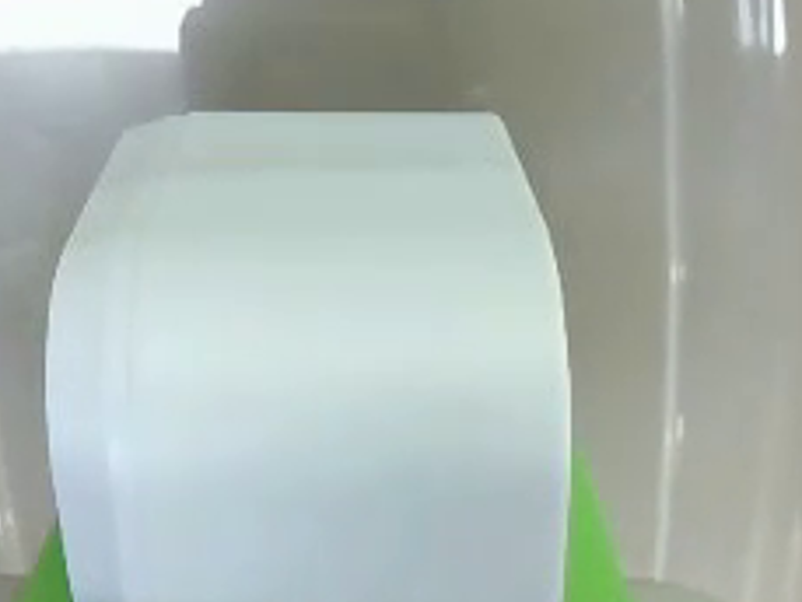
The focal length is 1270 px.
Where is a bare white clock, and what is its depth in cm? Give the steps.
Pixel: (306, 488)
Endpoints: (61, 521), (565, 521)
Span in pixels = 565 − 61 = 504 px
Actual span ≈ 4.3 cm
Depth = focal length × actual span / span in pixels = 1270 × 4.3 / 504 = 10.8 cm
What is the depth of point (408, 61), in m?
0.195
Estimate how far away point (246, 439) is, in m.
0.101
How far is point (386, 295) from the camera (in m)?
0.102
